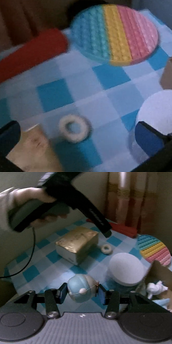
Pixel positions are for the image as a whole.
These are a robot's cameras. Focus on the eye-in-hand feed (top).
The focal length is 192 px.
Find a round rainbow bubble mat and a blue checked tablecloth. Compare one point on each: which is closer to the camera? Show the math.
Round rainbow bubble mat: pixel (114, 33), depth ≈ 39.2 cm
Blue checked tablecloth: pixel (54, 92), depth ≈ 32.6 cm
Depths: 32.6 < 39.2
Closer: blue checked tablecloth
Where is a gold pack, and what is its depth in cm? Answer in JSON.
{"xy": [34, 152], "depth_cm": 20.4}
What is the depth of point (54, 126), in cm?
28.7
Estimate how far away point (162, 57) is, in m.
0.36
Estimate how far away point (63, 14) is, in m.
1.14
